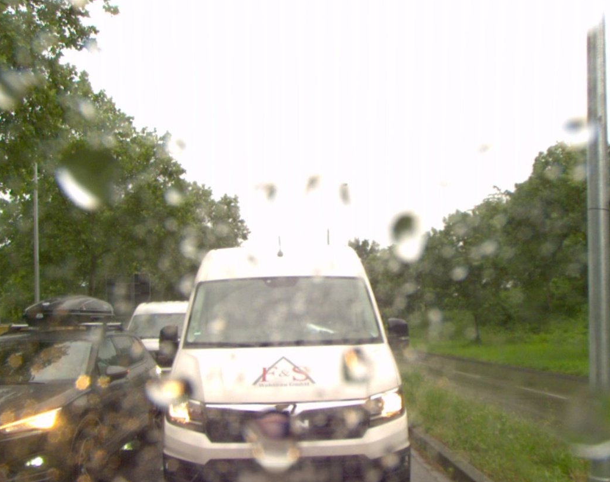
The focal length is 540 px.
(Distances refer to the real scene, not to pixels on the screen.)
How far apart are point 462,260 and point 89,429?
115ft

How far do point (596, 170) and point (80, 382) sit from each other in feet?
16.3

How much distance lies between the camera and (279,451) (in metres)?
3.51

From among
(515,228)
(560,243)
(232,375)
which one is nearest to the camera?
(232,375)

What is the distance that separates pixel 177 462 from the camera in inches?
142

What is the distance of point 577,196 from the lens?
2511 cm

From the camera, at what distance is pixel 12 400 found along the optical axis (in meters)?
4.76

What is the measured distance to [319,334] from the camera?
5719 millimetres

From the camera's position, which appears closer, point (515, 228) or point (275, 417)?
point (275, 417)

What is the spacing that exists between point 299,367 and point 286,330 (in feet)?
5.50

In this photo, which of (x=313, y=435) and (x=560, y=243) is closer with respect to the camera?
(x=313, y=435)

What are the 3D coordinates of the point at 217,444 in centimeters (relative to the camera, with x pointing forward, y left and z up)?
(364, 64, -146)

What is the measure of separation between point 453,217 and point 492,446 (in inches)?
1390

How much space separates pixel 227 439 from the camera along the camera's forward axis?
3.62m

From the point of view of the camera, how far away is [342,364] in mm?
4402

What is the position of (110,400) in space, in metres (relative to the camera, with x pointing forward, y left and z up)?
(5.54, 2.14, -1.73)

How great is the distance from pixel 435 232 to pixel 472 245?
2.80 m

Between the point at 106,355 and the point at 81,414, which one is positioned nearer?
the point at 81,414

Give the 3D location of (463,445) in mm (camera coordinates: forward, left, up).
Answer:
(6062, -1850, -2419)

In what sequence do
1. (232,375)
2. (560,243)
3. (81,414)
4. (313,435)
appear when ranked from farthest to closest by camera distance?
1. (560,243)
2. (81,414)
3. (232,375)
4. (313,435)

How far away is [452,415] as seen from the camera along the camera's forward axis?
753cm

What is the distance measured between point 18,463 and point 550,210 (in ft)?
92.4

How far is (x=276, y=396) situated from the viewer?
3.89 meters
